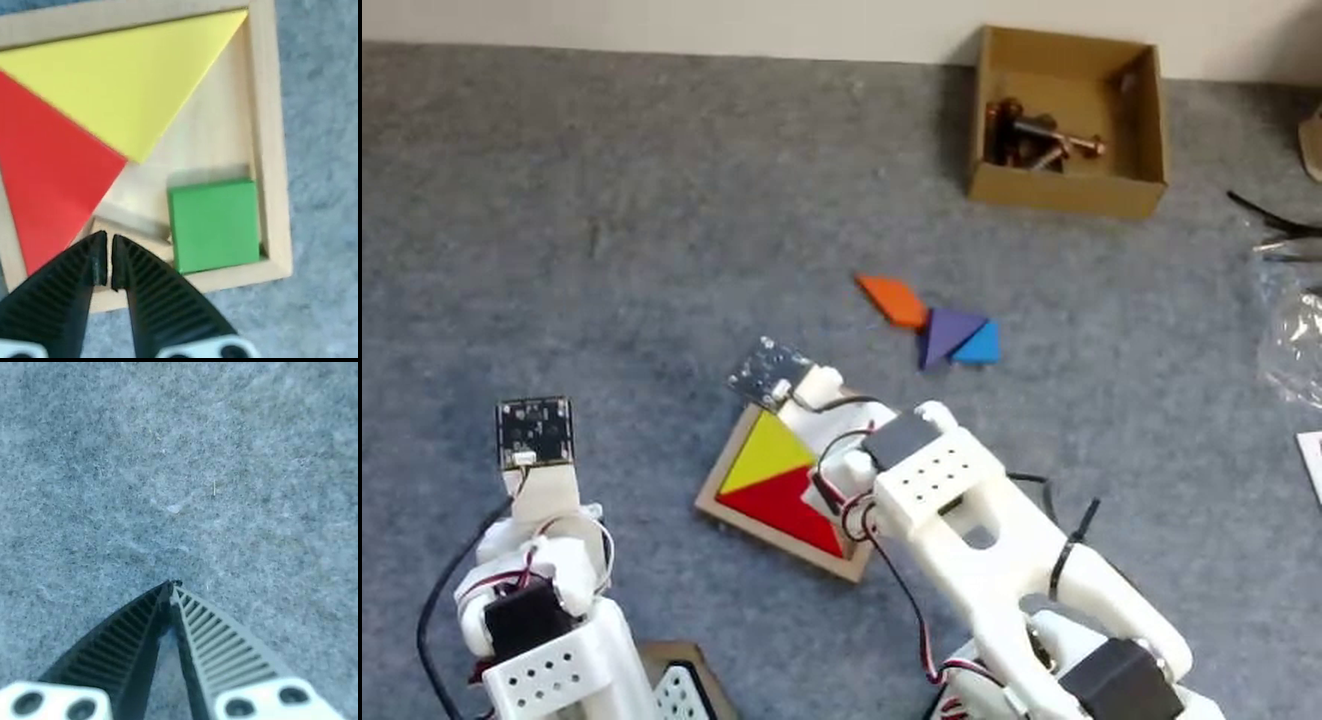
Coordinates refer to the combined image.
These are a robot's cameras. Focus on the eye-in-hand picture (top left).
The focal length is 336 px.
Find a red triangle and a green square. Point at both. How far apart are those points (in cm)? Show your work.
Red triangle: pixel (47, 183), depth ≈ 13.1 cm
Green square: pixel (214, 224), depth ≈ 13.8 cm
Offset in the image plane ≈ 6.9 cm
Depth offset = 13.8 - 13.1 = 0.7 cm
Total distance = sqrt(offset in the image plane^2 + depth offset^2) = sqrt(6.9^2 + 0.7^2) = 6.9 cm
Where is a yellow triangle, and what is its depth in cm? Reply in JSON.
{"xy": [125, 78], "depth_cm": 12.5}
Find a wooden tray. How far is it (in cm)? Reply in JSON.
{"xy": [270, 133], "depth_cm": 13.4}
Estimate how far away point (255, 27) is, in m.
0.130
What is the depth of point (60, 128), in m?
0.127
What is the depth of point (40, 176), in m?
0.131
